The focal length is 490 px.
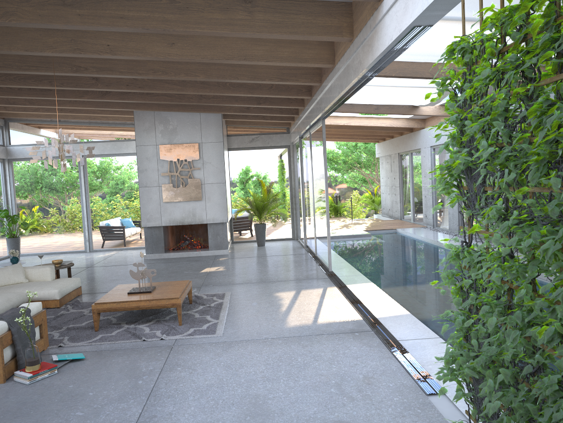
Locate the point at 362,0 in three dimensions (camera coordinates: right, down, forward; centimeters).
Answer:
(68, -177, 410)

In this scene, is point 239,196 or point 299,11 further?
point 239,196

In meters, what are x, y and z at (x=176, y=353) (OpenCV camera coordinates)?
(-1.05, 1.43, 4.90)

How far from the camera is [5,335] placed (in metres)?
4.43

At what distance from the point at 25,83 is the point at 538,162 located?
8645 millimetres

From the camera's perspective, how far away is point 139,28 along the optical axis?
5.03 meters

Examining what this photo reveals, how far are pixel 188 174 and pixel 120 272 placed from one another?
2.88 m

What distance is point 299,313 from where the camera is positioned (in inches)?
242

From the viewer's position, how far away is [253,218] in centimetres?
1385

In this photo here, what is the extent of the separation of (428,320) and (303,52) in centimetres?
369

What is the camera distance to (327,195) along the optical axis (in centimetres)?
872

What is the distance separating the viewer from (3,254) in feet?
42.7

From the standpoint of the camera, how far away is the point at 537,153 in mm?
1944

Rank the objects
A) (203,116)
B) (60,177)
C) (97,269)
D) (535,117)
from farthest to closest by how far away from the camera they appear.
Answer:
(60,177)
(203,116)
(97,269)
(535,117)

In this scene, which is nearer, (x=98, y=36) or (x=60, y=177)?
(x=98, y=36)

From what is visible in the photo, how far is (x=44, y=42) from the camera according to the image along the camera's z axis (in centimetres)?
609

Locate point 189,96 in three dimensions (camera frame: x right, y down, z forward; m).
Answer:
(-1.82, -2.29, 9.69)

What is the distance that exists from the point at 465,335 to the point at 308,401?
1.46m

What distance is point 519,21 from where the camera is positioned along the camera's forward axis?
190 centimetres

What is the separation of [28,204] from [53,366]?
1029 cm

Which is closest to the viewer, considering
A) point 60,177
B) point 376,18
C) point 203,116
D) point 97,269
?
point 376,18

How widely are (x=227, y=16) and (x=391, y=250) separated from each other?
757cm

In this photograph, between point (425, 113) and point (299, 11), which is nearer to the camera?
point (299, 11)
